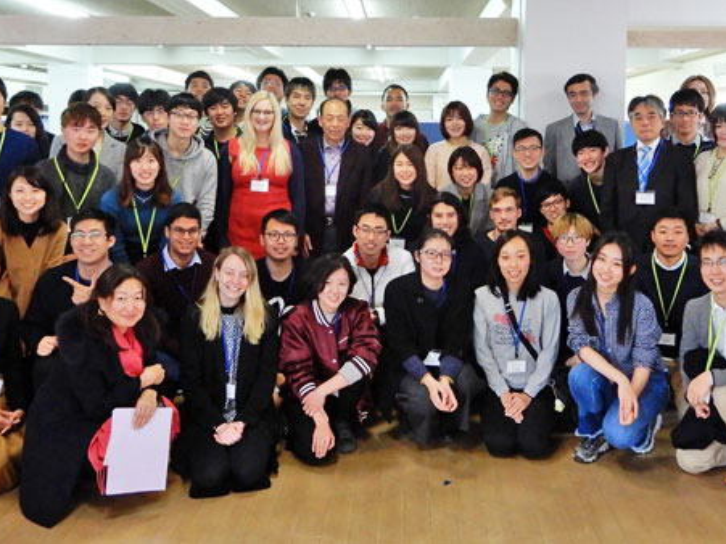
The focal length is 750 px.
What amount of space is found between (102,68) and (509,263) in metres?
8.26

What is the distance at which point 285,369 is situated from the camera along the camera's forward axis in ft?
10.8

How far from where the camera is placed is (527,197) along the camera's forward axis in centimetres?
409

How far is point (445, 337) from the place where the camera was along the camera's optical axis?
3.42 m

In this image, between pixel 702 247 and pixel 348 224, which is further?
pixel 348 224

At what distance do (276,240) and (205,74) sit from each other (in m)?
2.03

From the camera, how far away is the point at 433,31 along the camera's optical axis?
5.01 meters

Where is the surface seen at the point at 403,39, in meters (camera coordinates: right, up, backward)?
(0.27, 1.57, -5.05)

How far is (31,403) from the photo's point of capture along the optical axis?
3093mm

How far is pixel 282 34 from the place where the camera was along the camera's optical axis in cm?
509

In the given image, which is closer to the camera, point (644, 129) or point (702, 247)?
point (702, 247)

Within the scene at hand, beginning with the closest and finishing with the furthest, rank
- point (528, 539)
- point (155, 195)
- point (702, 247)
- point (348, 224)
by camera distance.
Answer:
point (528, 539) → point (702, 247) → point (155, 195) → point (348, 224)

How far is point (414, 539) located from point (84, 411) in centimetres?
130

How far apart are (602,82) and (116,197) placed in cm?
318

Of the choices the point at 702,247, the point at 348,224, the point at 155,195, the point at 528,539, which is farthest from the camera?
the point at 348,224

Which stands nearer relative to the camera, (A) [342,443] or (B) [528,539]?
(B) [528,539]

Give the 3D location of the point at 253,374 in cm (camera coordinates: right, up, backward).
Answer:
(-44, -42, -310)

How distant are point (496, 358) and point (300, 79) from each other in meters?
2.19

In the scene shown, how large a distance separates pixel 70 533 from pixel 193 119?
202 centimetres

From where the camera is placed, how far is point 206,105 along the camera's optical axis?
4.27 metres

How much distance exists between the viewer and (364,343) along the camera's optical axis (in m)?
3.35

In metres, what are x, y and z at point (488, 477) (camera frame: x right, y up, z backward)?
(0.51, -0.83, -3.00)

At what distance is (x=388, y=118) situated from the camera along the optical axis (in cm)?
495
